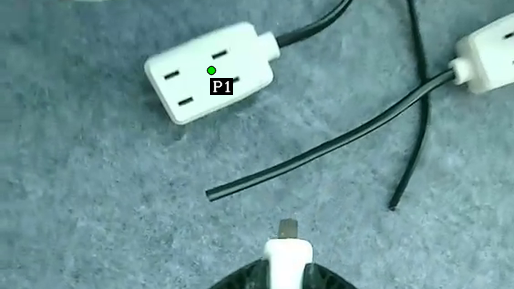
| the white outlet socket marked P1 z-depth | 16.8 cm |
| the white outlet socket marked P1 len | 5.3 cm |
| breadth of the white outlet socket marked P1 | 3.0 cm |
